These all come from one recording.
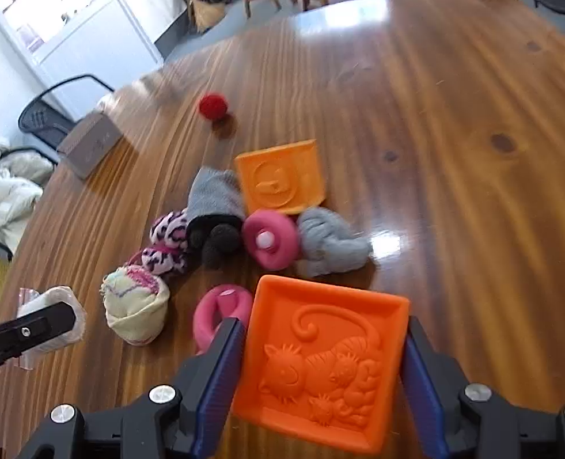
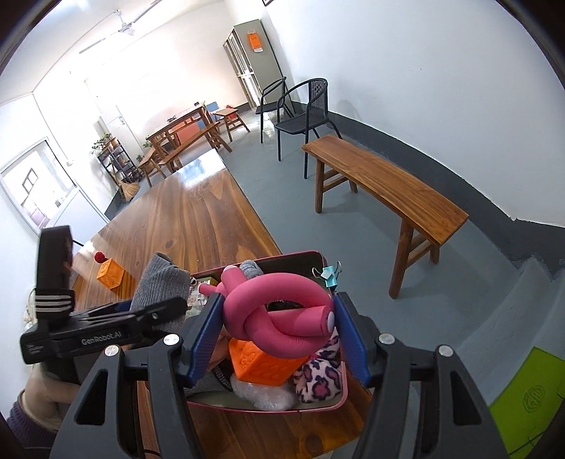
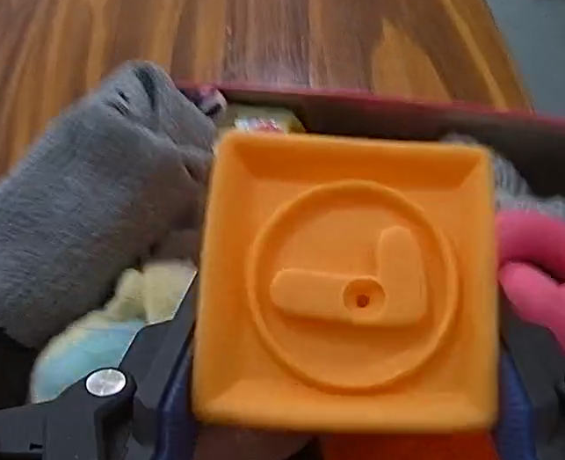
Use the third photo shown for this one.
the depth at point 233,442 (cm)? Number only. 13.3
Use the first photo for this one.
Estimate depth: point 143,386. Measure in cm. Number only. 27.7
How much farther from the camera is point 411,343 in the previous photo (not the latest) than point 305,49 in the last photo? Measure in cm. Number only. 48.9
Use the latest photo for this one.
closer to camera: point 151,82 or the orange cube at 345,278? orange cube at 345,278
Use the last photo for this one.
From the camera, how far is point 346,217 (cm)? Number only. 9.3
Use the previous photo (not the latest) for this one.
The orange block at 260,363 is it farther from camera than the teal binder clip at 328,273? No
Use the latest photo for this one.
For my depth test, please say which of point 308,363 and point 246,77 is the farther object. point 246,77
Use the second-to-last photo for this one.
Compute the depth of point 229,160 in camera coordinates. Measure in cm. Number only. 252.4
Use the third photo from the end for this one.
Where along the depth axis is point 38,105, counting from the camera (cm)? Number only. 165.7
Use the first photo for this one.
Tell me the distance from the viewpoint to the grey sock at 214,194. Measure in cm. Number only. 30.6
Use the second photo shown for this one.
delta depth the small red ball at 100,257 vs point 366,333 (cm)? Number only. 47.2
